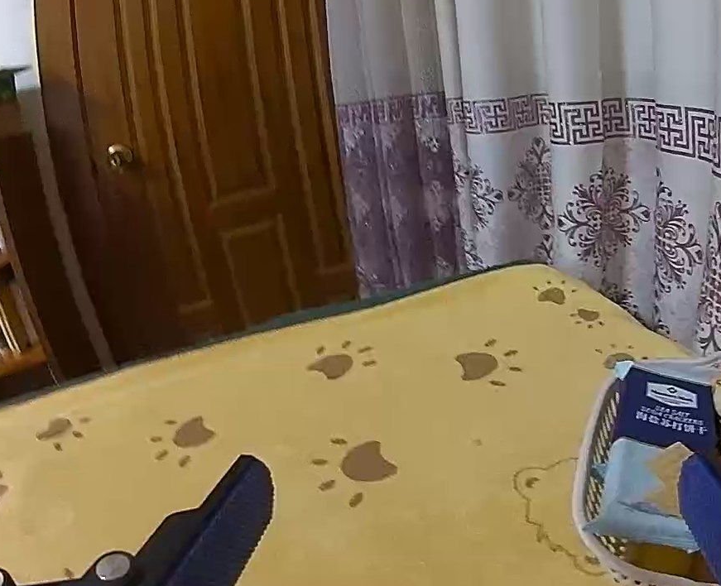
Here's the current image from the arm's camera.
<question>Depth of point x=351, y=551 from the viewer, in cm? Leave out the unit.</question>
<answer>28.6</answer>
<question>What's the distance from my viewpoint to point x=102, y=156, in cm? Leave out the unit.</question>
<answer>121.4</answer>
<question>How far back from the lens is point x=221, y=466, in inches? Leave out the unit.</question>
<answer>14.9</answer>
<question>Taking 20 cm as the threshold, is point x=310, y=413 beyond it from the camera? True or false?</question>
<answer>true</answer>
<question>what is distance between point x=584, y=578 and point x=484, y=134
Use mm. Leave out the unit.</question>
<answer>615</answer>
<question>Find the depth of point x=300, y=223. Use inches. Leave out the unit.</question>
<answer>54.6</answer>
